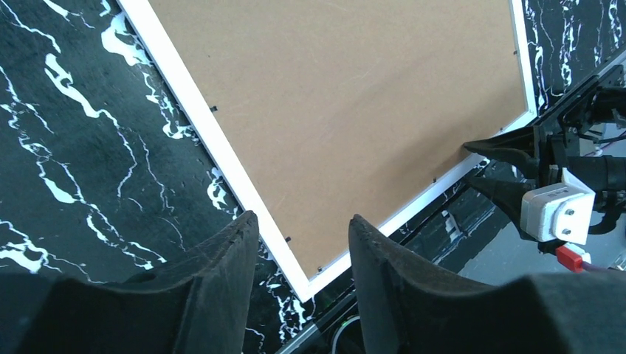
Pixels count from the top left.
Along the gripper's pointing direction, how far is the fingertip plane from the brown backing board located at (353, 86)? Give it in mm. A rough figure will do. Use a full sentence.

The approach depth from the fingertips to the brown backing board is about 206 mm.

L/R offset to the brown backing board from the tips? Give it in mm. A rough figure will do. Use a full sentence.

I need to move sideways to line up with the brown backing board, and the move is 50 mm to the right.

